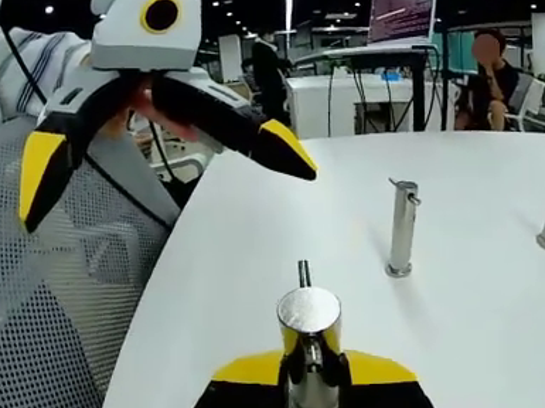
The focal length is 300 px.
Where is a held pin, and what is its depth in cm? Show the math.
Location: (312, 313)
Endpoints: (283, 341), (339, 341)
Size in pixels = 339 - 283 = 56 px
Actual size: about 1.8 cm
Distance from the camera = focal length * actual size / size in pixels = 300 * 1.8 / 56 = 9.6 cm
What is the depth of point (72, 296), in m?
0.16
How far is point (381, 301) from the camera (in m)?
0.17
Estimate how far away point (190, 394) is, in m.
0.12
